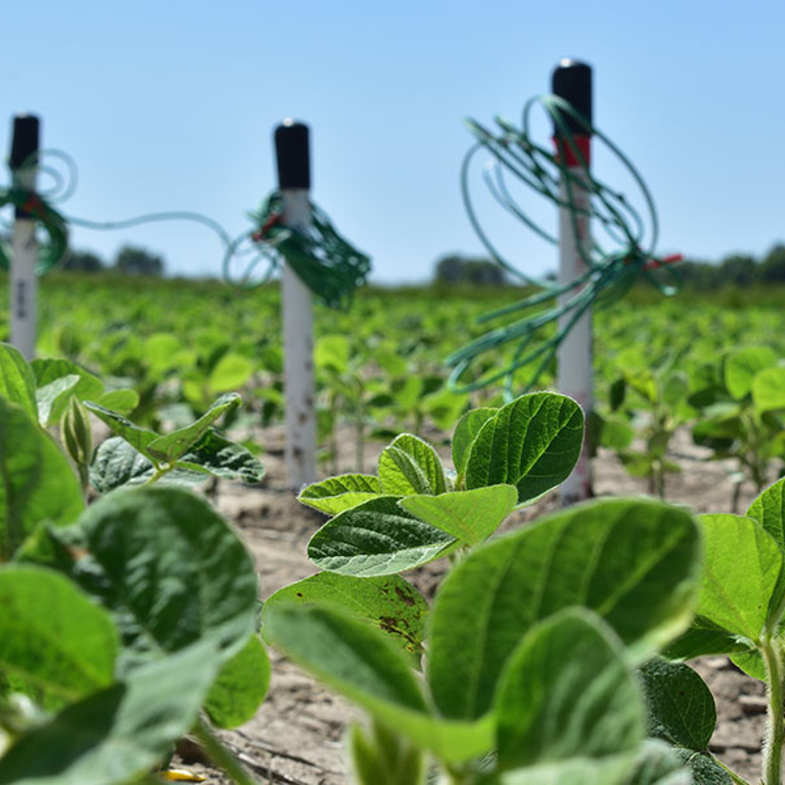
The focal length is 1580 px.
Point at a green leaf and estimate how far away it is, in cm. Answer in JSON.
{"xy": [558, 578], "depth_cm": 40.4}
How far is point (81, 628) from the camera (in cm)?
39.7
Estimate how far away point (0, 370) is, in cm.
50.1
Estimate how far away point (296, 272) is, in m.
1.180
